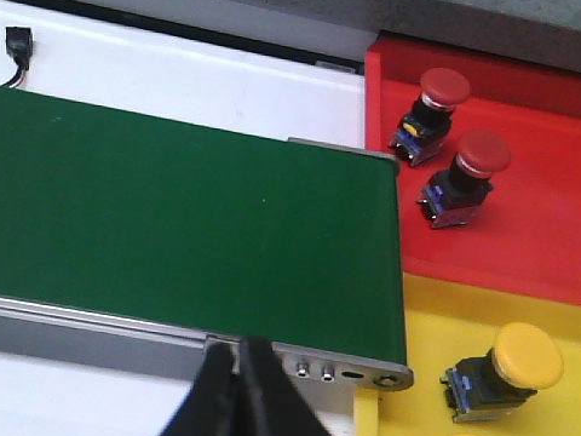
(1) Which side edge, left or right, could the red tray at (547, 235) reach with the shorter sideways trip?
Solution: right
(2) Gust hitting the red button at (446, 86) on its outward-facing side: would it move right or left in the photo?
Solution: left
